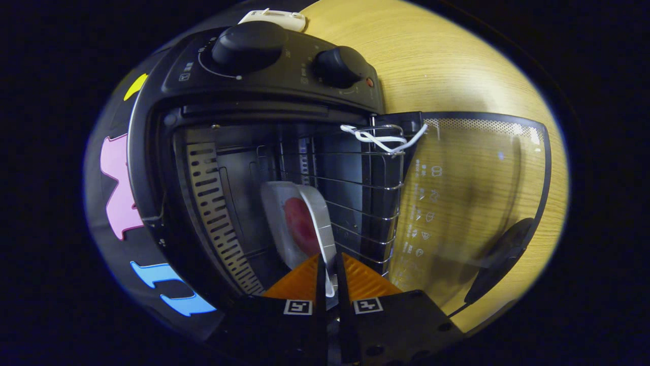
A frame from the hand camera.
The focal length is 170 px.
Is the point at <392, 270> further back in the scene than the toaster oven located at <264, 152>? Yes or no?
no

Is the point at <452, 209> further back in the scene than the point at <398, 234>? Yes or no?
no

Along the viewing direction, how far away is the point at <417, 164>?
Looks like 5.5 inches.

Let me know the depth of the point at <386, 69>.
5.0 inches from the camera.

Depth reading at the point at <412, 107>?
The camera is 5.0 inches from the point at <412, 107>.

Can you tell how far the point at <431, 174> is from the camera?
Estimated at 5.2 inches.

